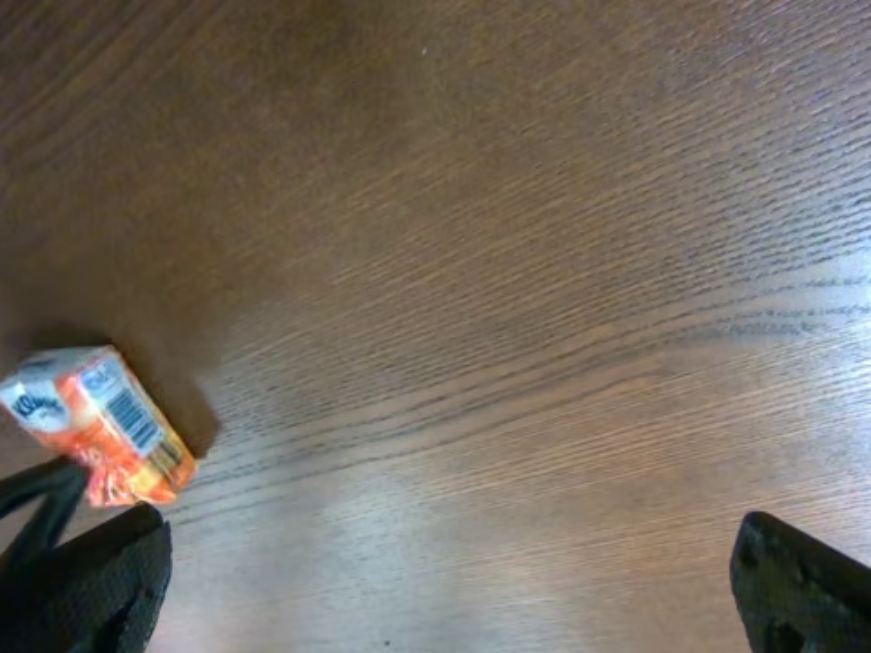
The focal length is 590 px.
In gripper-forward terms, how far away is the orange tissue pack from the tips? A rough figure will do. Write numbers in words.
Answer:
five inches
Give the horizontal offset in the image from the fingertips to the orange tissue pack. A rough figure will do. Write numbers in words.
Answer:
left by six inches
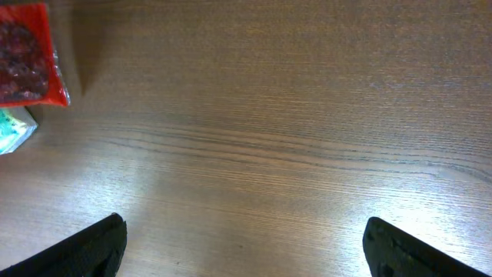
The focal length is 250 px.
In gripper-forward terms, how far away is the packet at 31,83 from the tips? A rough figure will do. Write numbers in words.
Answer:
eight inches
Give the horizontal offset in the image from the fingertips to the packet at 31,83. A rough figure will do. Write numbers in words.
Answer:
left by nine inches
